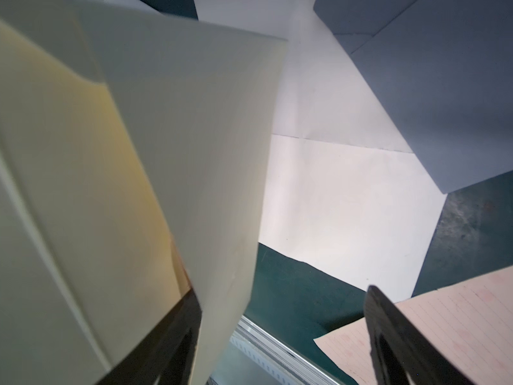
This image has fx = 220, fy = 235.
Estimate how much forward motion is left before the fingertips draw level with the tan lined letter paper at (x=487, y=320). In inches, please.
1.2 inches.
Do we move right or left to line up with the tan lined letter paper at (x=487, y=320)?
Right.
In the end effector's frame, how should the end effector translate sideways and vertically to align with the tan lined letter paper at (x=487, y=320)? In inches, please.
Right 5.6 inches, down 2.3 inches.
